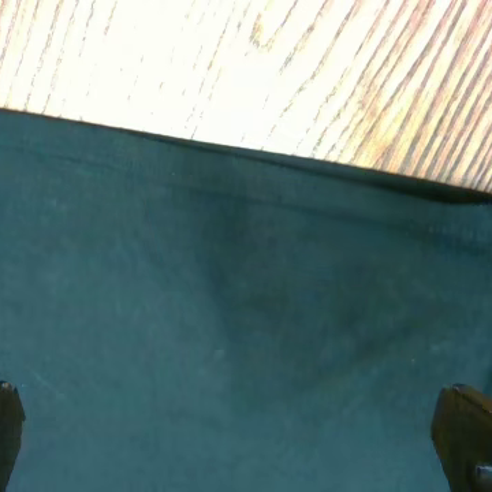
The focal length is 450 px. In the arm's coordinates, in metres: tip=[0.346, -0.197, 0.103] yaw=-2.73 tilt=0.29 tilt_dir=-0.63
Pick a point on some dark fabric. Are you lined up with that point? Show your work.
Dark fabric: at (228, 302)
Spot straight below the gripper: (265, 279)
Error right in the image: about -0.017 m
Error up in the image: about -0.012 m
Image right, in the arm's axes = (cos(yaw), sin(yaw)) = (cos(-2.73), sin(-2.73)) = (-0.916, -0.400)
Image up, in the arm's axes = (-sin(yaw), cos(yaw)) = (0.400, -0.916)
Move = error right * image right + error up * image up = -0.017 * (-0.916, -0.400) + (-0.012) * (0.400, -0.916) = (0.011, 0.018) m
Goal = tip + move = (0.346, -0.197) + (0.011, 0.018) = (0.357, -0.179) m
Distance to move = sqrt(0.011^2 + 0.018^2) = 0.021 m
Lined up (within 0.02 m)? 0.021 >= 0.02, so no
